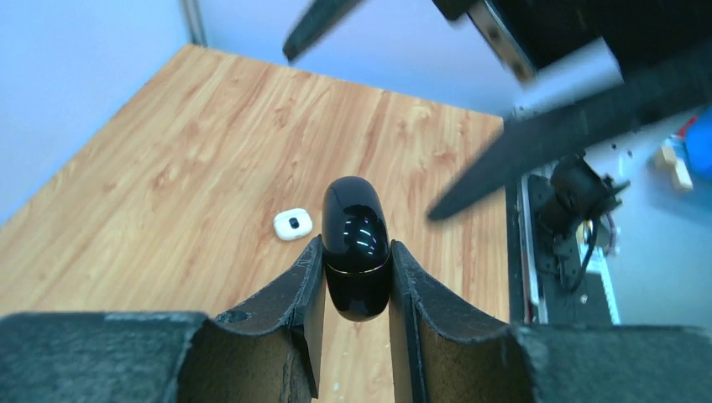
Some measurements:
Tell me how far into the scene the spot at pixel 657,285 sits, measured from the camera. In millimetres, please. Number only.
562
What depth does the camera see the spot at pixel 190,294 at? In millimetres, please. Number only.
466
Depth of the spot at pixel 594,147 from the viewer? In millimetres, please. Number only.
128
